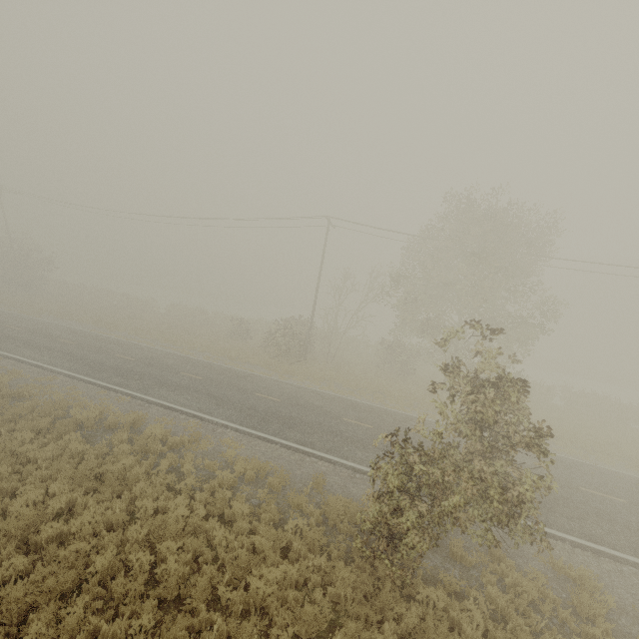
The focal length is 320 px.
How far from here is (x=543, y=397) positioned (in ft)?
85.5

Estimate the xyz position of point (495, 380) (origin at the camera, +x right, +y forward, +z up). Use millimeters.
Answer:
(4800, 8703, -1673)

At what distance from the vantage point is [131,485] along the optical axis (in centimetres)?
926

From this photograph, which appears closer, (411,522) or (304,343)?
(411,522)

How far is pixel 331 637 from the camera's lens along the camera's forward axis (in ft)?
20.8

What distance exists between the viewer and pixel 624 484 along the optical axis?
13.9 meters

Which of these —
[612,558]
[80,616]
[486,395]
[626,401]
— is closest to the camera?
[80,616]

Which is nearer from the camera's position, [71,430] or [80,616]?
[80,616]

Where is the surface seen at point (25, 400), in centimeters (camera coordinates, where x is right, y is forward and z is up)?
(-1211, 1316, -335)

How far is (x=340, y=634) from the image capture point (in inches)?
242

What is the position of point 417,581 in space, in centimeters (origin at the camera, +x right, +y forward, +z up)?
(233, 758, -622)

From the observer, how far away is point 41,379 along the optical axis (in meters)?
15.4

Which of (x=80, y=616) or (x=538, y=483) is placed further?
(x=538, y=483)

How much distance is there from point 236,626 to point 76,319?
31.3 metres

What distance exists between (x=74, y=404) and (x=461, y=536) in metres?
15.2

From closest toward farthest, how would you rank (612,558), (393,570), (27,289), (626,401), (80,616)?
(80,616) → (393,570) → (612,558) → (626,401) → (27,289)

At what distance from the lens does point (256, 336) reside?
33.9m

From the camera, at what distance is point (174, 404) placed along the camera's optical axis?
14.8 meters

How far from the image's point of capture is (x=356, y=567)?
791 cm

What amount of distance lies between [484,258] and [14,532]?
2108cm

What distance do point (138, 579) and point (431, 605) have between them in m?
6.16

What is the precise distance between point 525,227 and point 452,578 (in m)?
21.0
